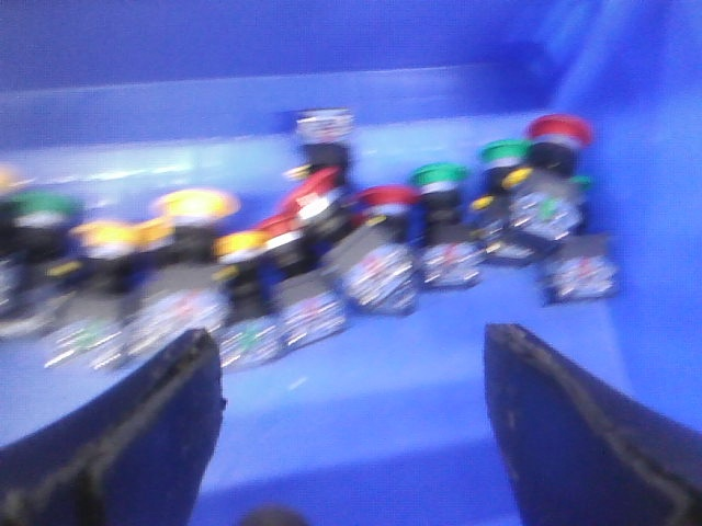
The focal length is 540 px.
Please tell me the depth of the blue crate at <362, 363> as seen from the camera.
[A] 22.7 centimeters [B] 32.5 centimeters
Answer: B
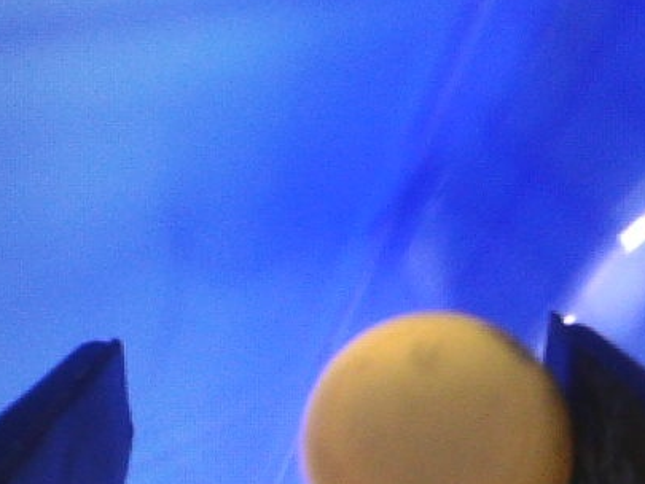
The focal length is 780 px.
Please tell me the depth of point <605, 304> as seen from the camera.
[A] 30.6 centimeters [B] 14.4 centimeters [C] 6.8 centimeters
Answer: B
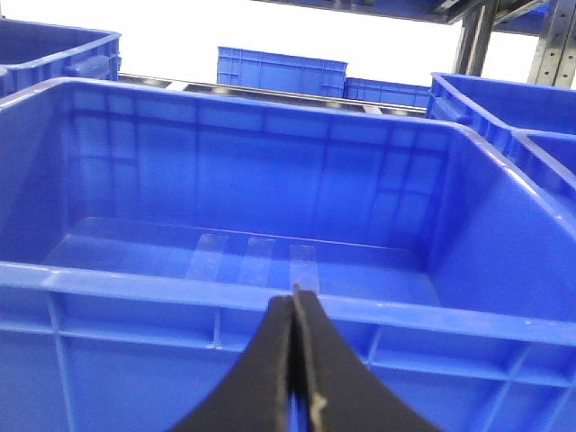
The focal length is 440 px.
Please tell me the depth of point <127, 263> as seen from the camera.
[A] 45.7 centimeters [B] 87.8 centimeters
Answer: A
